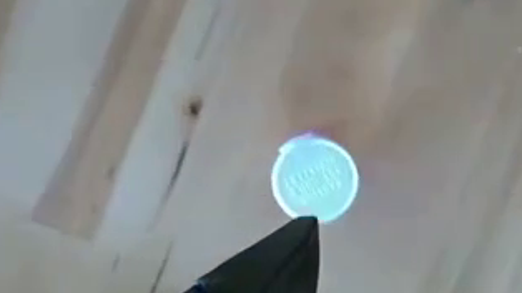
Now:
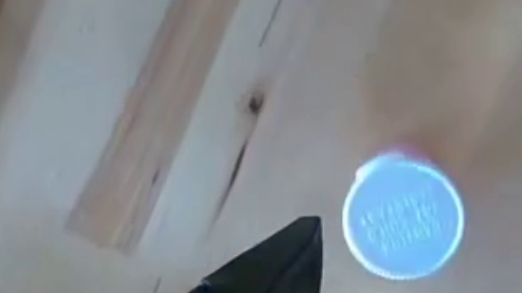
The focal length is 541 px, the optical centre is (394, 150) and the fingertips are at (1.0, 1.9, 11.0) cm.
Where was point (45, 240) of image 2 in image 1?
[13, 233]
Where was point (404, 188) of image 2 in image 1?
[315, 158]
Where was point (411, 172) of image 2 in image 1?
[320, 146]
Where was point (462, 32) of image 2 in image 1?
[356, 46]
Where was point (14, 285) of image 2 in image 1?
out of view
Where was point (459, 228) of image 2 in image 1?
[355, 185]
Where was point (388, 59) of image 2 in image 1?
[300, 67]
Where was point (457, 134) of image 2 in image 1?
[356, 123]
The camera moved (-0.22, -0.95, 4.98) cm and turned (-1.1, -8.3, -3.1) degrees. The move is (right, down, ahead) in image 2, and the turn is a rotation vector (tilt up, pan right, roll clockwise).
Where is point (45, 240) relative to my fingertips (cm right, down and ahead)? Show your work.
Same point in image 1: (13, 233)
Lens distortion: small
Corrected for the turn = (13, 233) rotated by (1.1, 8.3, 3.1) degrees = (118, 199)
Parallax in x = 118 - 45 = 73 px
Pixels from centre = 118 - 394 = -276 px
Depth = (focal length * move right - pixels from centre * move ahead) / parallax = (541 * (-0.22) - (-276) * 4.98) / 73 = (-119.02 - (-1374.48)) / 73 = 1255.46 / 73 = 17.2 cm
Right of the camera ≈ -11.3 cm
Down from the camera ≈ 2.9 cm
From the fingertips = (right, down, depth) - fingertips = (-11.3, 2.9, 17.2) - (1.0, 1.9, 11.0) = (-12.3, 1.0, 6.2) cm
Would closing now pinch that exact spot? no
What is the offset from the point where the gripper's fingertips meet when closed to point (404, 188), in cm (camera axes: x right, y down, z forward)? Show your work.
Same point in image 1: (315, 158)
Lens distortion: small
Corrected for the turn = (315, 158) rotated by (1.1, 8.3, 3.1) degrees = (394, 145)
Parallax in y = 145 - 188 = -43 px
Pixels from centre = 145 - 150 = -5 px
Depth = (focal length * move down - pixels from centre * move ahead) / parallax = (541 * (-0.95) - (-5) * 4.98) / (-43) = (-513.95 - (-24.9)) / (-43) = -489.05 / (-43) = 11.4 cm
Right of the camera = (x - centre x) * depth / focal length = (404 - 394) * 11.4 / 541 = 0.2 cm
Down from the camera = (y - centre y) * depth / focal length = (188 - 150) * 11.4 / 541 = 0.8 cm
From the fingertips = (right, down, depth) - fingertips = (0.2, 0.8, 11.4) - (1.0, 1.9, 11.0) = (-0.8, -1.1, 0.4) cm
Would closing now pinch that exact spot? maybe
